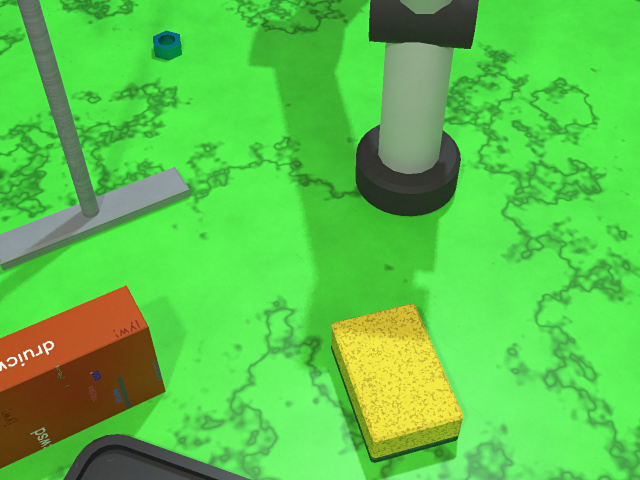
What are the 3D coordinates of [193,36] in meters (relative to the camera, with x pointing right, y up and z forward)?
(-0.125, 0.201, 0.898)

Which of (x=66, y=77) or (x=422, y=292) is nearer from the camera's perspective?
(x=422, y=292)

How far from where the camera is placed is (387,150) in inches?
28.41

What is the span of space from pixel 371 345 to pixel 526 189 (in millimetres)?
226

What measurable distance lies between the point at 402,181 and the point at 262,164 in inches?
5.19

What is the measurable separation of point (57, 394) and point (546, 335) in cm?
34.8

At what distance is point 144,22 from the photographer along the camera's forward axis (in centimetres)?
91.2

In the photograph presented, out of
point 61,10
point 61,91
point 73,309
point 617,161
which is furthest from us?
point 61,10

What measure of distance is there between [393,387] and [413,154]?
198 millimetres

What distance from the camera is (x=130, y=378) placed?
609mm

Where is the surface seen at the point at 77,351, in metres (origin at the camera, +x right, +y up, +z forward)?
(-0.151, -0.069, 0.567)

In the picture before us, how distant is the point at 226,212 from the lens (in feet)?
2.461

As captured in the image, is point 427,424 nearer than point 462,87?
Yes

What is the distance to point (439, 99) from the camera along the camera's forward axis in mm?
676

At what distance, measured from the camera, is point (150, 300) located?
69.3cm

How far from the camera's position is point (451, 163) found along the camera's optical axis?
2.416 ft

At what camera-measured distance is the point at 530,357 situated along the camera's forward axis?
0.660m
